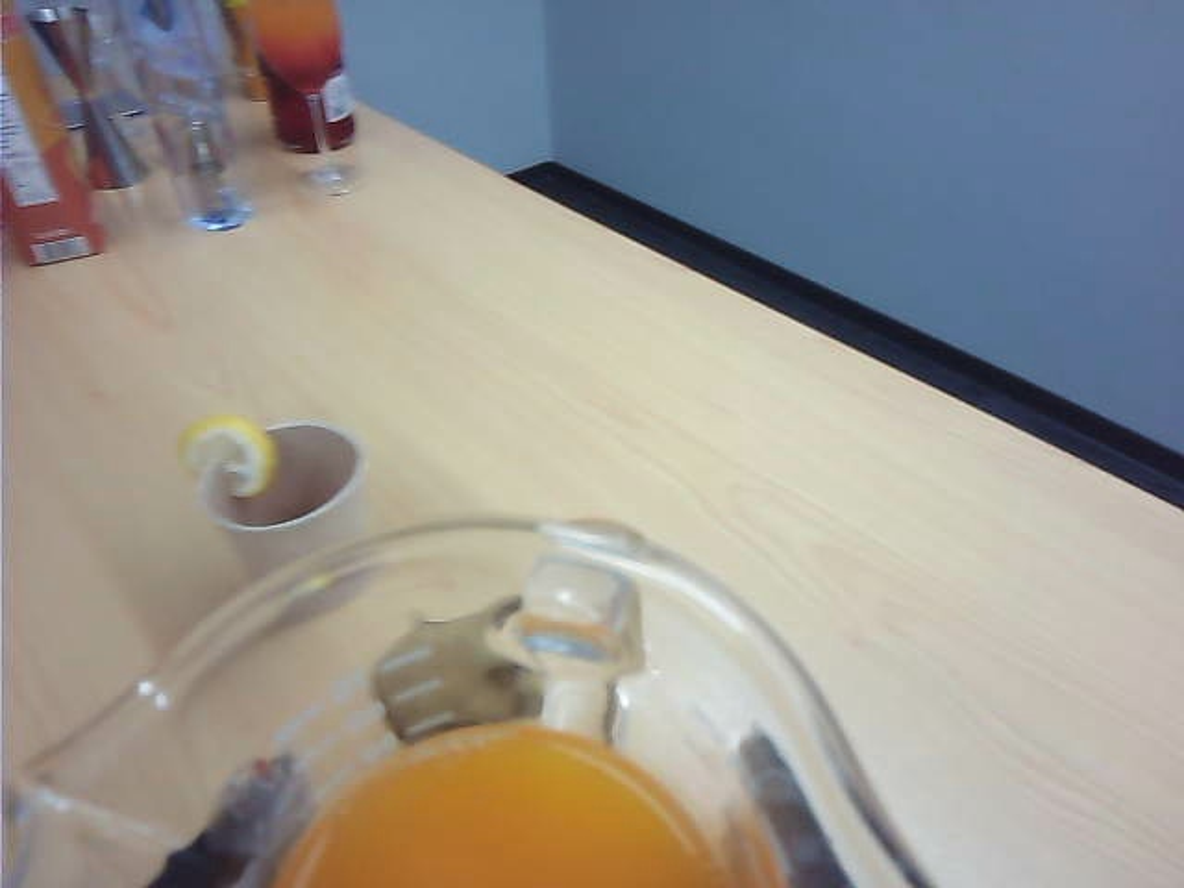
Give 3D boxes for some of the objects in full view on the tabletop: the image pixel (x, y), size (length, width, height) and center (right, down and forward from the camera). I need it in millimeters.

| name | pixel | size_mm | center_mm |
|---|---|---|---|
| white paper cup | [313, 502] | [74, 69, 93] | [-146, 50, 436] |

